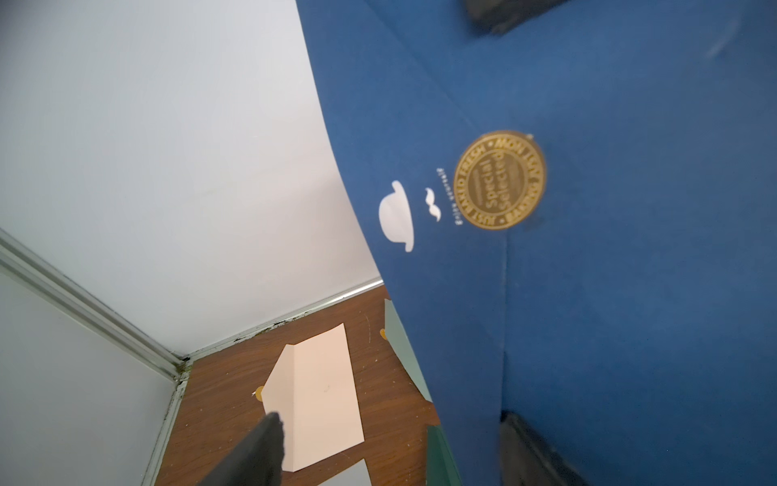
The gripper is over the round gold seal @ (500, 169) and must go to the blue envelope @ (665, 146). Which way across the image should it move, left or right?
Right

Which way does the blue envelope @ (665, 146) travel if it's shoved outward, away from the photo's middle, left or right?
Right

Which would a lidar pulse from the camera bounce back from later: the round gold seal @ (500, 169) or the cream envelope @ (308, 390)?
The cream envelope

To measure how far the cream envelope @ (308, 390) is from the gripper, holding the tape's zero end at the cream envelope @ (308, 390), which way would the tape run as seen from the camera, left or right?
Right

